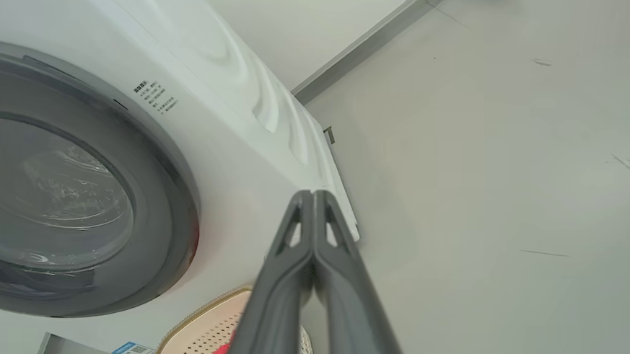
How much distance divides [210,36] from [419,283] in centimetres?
55.2

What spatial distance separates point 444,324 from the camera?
0.51 meters

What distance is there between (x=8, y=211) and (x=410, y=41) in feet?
3.37

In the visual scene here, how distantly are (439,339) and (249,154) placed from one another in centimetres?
37.0

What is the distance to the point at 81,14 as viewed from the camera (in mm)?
361

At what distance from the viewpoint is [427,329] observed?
52.0 cm

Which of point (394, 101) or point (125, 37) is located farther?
point (394, 101)

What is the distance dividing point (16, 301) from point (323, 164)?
60.3 centimetres

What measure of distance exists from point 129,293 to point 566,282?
629mm

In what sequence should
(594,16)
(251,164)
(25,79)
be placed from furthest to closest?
(594,16), (251,164), (25,79)

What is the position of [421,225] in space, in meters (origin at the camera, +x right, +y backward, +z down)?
(0.184, -0.635, 0.084)

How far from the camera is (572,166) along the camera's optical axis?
534mm

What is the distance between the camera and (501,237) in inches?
21.04

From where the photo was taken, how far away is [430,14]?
1.07 meters

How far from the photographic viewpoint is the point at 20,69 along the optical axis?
1.151 ft

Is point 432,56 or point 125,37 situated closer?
point 125,37

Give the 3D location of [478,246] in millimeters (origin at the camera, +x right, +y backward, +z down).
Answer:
(243, -548, 105)

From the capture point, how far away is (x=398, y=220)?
67.4cm

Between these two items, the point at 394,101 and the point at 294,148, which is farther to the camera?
the point at 394,101

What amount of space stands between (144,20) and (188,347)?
588 mm

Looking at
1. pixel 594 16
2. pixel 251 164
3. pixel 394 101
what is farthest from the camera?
pixel 394 101

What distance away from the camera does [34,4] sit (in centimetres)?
34.5

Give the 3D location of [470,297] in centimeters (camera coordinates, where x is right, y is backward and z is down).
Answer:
(21.5, -51.2, 16.8)
